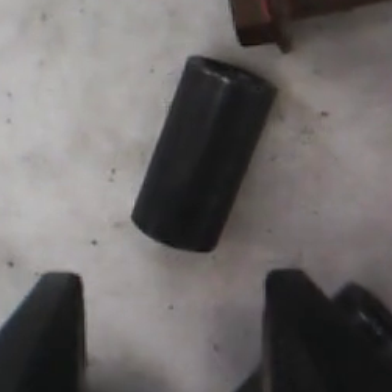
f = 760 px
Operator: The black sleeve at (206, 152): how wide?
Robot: Just about 1.7 centimeters.
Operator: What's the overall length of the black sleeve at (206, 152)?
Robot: My estimate is 3.5 centimeters.
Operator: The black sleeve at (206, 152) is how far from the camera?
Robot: The black sleeve at (206, 152) sits about 13.6 centimeters away.
